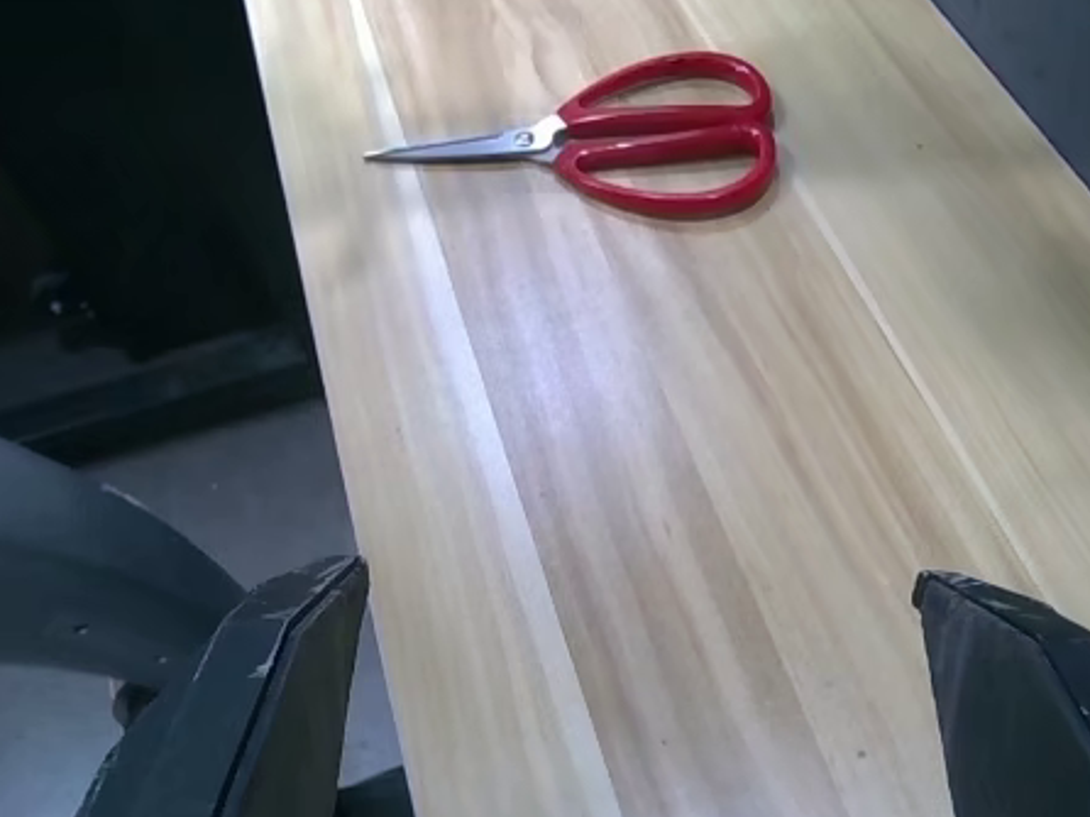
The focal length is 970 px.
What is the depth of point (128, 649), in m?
0.490
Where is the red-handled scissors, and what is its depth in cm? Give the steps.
Pixel: (592, 135)
Endpoints: (367, 158), (767, 129)
Apparent span = √((767 − 367)² + (158 − 129)²) = 401 px
True span ≈ 16.3 cm
Distance from the camera = focal length × true span / apparent span = 970 × 16.3 / 401 = 39.4 cm
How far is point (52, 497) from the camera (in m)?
0.425
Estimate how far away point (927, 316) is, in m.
0.344
